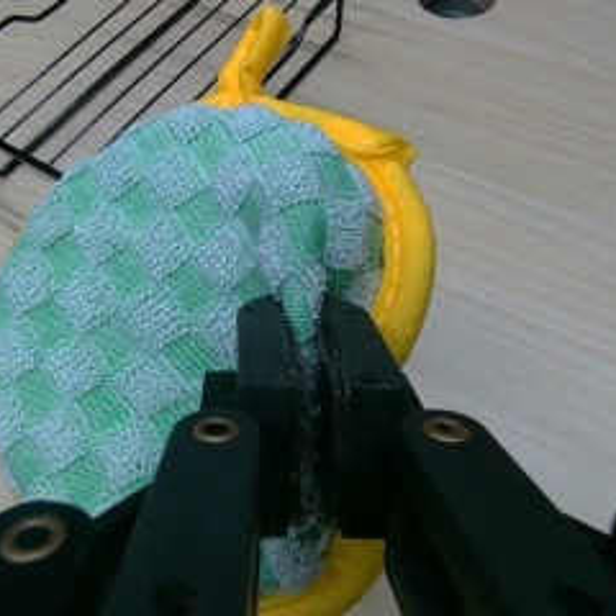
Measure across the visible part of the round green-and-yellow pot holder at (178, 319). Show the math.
True size: about 12.9 cm
Edges: (0, 458), (390, 137)
Size in the image = sqrt((390 - 0)^2 + (458 - 137)^2) = 505 px
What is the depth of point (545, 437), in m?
0.217
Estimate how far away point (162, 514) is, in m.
0.057
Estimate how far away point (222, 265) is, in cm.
11.8
